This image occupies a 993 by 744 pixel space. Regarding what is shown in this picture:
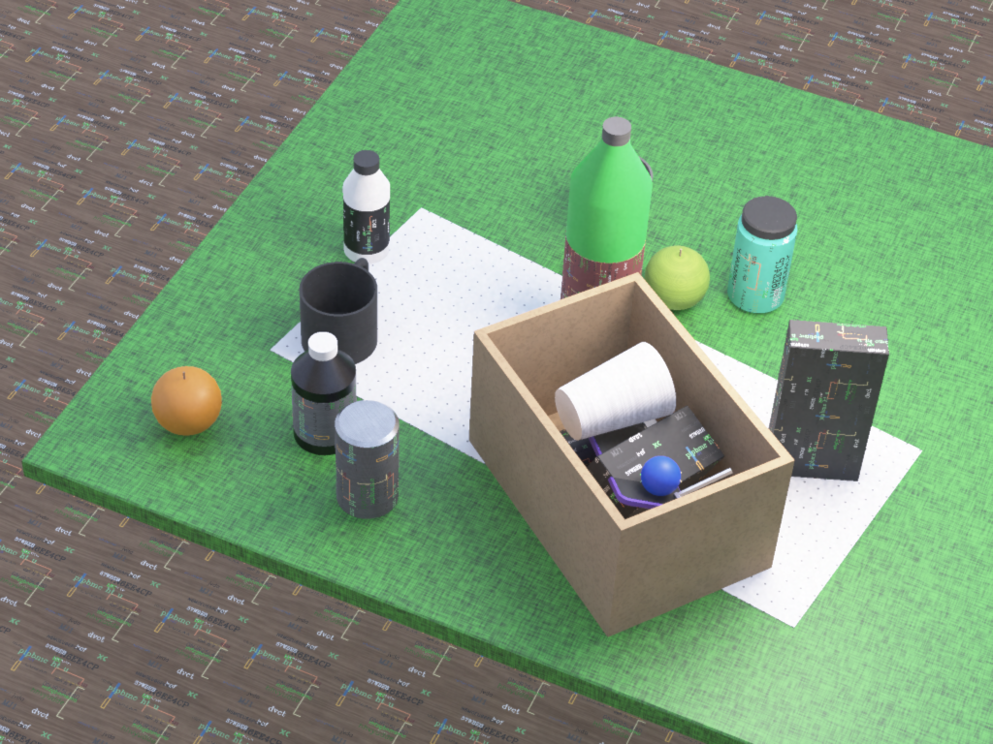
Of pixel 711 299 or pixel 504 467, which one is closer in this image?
pixel 504 467

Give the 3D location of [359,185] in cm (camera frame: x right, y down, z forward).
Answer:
(-15.7, -21.4, 248.5)

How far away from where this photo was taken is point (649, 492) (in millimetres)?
2172

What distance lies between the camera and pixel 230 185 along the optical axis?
4057mm

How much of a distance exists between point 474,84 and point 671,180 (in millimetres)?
302

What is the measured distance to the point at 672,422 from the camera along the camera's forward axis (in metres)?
2.239

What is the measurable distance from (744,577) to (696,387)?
20.4cm

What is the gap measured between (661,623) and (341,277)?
1.831 ft

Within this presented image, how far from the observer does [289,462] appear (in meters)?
2.344

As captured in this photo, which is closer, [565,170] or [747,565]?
[747,565]

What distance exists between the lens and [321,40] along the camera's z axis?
14.342ft

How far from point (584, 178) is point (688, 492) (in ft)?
1.196

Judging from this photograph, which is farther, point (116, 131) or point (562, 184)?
point (116, 131)

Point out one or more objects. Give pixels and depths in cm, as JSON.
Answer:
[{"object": "ball", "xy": [660, 476], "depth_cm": 214.8}, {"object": "can", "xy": [367, 459], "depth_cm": 221.9}]

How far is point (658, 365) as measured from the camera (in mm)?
2209

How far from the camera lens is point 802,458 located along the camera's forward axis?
2.333m

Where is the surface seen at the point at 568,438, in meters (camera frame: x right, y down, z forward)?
(0.076, 0.070, 2.288)

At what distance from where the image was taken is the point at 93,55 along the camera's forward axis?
430.8 centimetres
